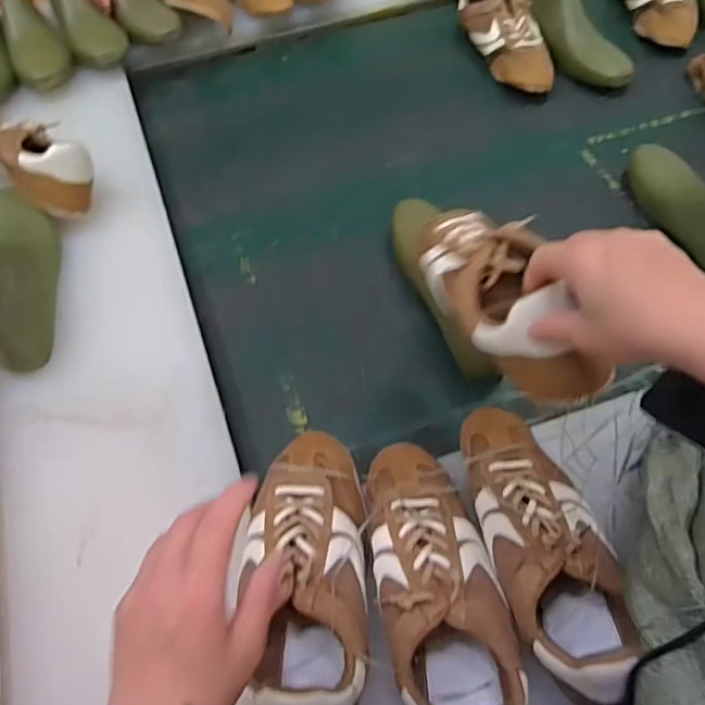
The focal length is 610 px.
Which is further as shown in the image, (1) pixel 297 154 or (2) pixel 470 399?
(1) pixel 297 154

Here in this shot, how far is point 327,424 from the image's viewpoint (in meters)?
0.687

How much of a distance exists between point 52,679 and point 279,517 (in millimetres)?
238

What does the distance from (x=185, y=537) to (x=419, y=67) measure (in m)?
0.972

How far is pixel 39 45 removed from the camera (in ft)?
3.356

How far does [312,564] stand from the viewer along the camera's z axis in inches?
19.15

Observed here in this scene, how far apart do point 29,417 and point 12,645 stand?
241mm

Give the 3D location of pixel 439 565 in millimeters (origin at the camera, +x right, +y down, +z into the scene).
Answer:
(70, 173, 486)

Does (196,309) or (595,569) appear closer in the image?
(595,569)

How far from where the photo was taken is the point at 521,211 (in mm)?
901

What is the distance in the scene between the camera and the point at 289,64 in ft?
3.657

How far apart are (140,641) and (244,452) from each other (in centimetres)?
38.1

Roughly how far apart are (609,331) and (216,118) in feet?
2.798

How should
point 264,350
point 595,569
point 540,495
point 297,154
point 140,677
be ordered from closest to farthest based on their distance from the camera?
point 140,677 < point 595,569 < point 540,495 < point 264,350 < point 297,154

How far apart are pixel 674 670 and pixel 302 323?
1.735 feet

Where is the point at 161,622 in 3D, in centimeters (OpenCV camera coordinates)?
(-9.0, 12.7, 27.7)

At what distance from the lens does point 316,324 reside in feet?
2.543

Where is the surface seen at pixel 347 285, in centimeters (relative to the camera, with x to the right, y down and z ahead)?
(-0.8, -8.6, 81.1)

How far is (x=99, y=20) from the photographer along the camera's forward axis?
101.9 centimetres

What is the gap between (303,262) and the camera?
844mm

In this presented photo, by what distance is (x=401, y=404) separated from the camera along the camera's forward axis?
692 millimetres

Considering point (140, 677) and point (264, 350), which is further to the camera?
point (264, 350)

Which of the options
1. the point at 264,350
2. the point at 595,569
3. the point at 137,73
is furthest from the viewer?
the point at 137,73
